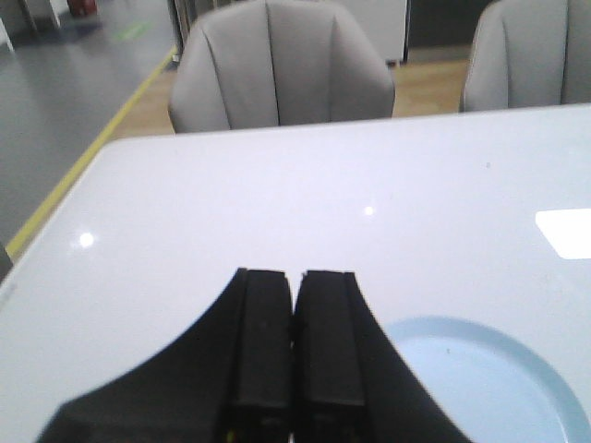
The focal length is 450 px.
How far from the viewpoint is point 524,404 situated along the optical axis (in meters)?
0.359

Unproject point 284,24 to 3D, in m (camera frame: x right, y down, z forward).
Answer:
(-0.025, -0.389, 1.002)

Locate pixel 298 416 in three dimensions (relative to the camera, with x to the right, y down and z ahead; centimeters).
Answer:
(0.0, 3.6, 7.7)

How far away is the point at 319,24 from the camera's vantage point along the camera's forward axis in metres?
0.989

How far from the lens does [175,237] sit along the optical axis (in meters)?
0.562

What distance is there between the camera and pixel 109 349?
430 mm

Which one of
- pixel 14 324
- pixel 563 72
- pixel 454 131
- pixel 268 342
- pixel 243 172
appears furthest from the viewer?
pixel 563 72

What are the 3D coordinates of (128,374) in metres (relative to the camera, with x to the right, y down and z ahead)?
(-0.026, 0.027, 0.071)

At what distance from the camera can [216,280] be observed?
494mm

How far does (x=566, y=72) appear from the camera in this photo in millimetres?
938

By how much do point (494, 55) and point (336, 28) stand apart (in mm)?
327

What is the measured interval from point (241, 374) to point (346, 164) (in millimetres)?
612

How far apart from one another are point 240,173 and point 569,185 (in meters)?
0.447

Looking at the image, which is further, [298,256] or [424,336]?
[298,256]

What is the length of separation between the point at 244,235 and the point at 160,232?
0.360 feet

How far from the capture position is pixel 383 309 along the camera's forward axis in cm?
44.5

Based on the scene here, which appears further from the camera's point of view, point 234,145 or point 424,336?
point 234,145

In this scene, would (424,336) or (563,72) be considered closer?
(424,336)

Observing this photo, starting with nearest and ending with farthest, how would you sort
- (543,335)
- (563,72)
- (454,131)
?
(543,335) → (454,131) → (563,72)

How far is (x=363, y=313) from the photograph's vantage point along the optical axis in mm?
97

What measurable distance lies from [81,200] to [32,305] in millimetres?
197

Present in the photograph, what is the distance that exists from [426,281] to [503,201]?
0.183 m

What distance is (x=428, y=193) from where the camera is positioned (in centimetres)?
60.2
